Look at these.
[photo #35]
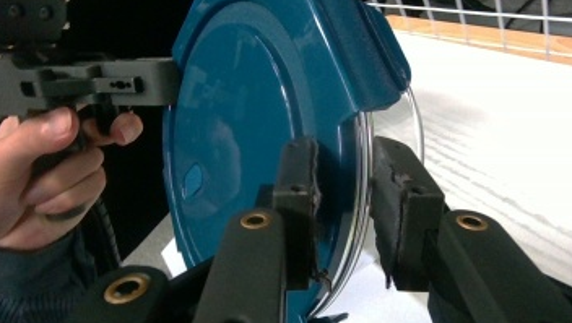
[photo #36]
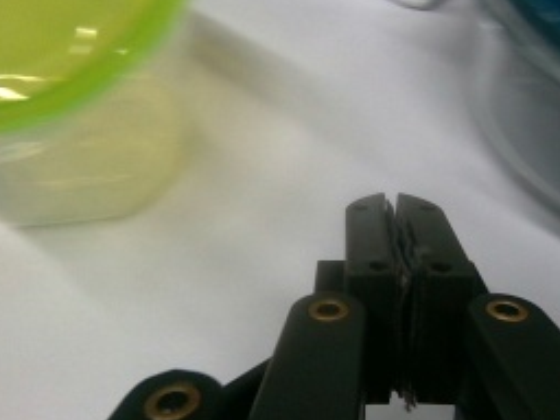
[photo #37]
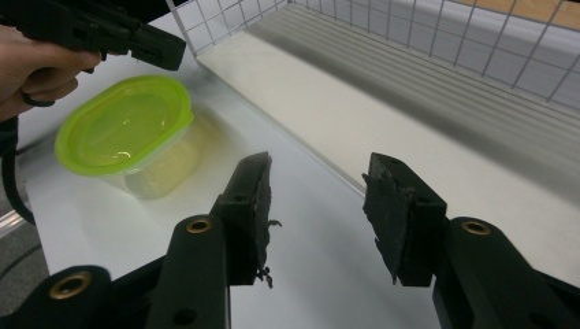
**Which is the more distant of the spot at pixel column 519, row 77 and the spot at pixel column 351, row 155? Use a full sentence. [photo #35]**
Checking the spot at pixel column 519, row 77 against the spot at pixel column 351, row 155, the farther from the camera turns out to be the spot at pixel column 519, row 77.

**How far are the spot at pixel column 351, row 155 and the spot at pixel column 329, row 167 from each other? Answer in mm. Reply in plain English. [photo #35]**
Straight-line distance, the spot at pixel column 351, row 155 to the spot at pixel column 329, row 167: 8 millimetres.

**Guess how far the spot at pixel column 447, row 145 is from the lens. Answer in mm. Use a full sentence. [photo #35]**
The camera's distance to the spot at pixel column 447, row 145 comes out to 401 millimetres.

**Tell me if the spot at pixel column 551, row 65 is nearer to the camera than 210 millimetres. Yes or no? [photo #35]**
No.

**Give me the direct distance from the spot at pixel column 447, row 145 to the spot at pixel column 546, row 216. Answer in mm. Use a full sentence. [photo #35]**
The segment joining the spot at pixel column 447, row 145 and the spot at pixel column 546, row 216 has a length of 127 millimetres.

